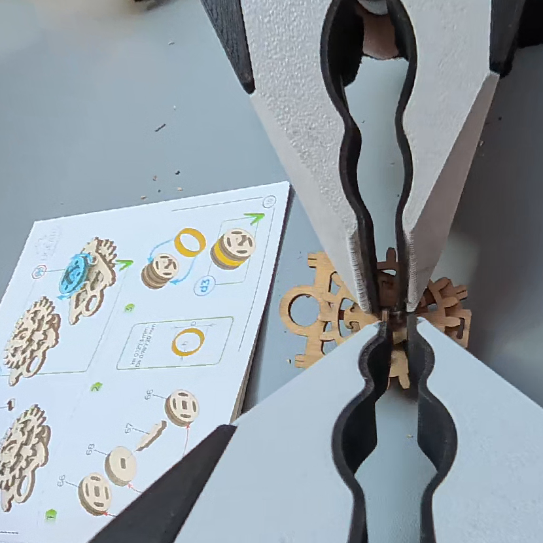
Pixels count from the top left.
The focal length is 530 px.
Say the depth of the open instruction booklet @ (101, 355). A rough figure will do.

Approx. 9 inches.

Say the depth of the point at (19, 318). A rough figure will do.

Approx. 11 inches.

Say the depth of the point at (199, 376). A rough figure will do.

Approx. 8 inches.

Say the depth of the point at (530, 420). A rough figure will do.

Approx. 3 inches.

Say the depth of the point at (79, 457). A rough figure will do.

Approx. 8 inches.

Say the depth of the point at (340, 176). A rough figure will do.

Approx. 6 inches.

